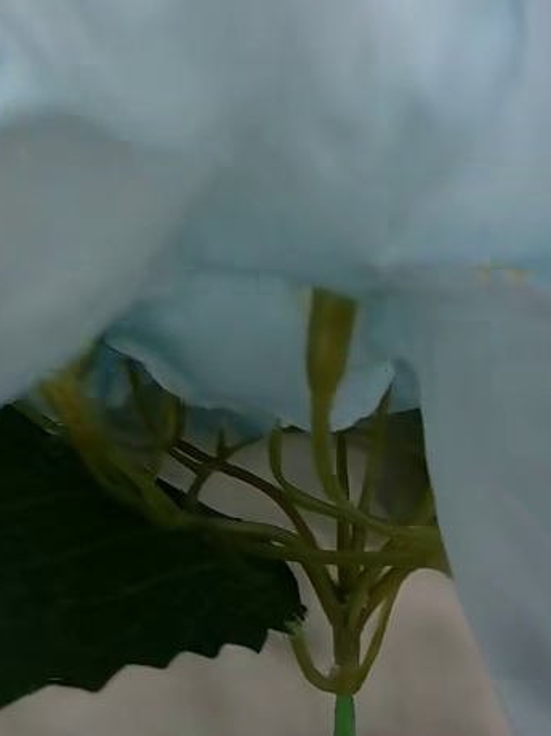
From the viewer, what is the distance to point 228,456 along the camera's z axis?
0.429ft

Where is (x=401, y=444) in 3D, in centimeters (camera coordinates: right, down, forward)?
(2.7, 1.7, 13.6)

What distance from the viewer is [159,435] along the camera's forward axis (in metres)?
0.123

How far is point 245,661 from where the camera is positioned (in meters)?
0.140

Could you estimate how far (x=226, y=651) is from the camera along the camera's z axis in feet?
0.458

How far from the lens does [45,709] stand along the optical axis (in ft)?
0.447

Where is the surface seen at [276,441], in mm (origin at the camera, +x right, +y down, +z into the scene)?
(0, 15, 131)

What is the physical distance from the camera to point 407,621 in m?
0.144

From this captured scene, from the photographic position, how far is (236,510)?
0.134 meters

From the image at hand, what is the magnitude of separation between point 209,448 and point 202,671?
2.06 inches

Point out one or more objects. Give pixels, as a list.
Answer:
- broad dark green leaf (52,566)
- blue flowers (274,100)

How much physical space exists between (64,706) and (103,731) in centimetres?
1.1

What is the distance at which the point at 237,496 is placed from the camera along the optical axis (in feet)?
0.438

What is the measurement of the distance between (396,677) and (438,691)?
0.011 meters
